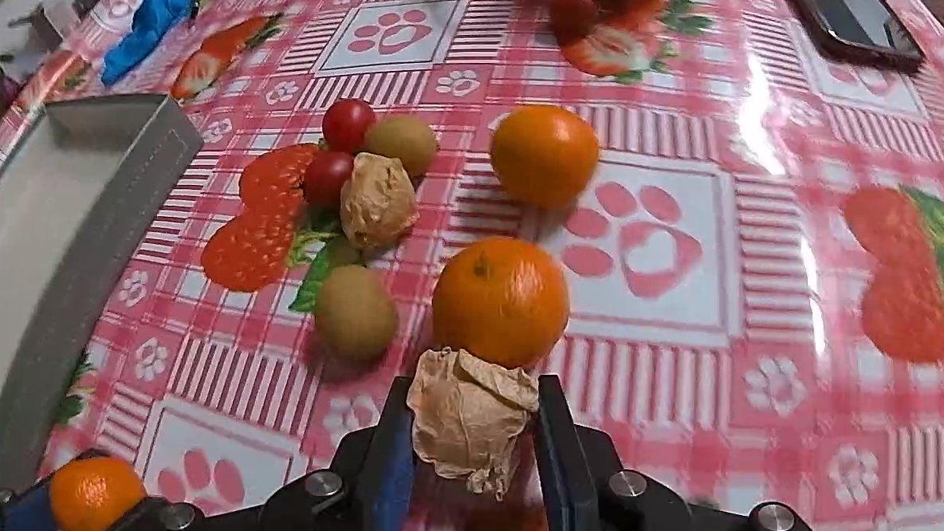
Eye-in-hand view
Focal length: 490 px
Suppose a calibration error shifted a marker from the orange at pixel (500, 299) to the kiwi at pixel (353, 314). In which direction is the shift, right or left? left
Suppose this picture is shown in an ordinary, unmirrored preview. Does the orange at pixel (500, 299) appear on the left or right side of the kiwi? right
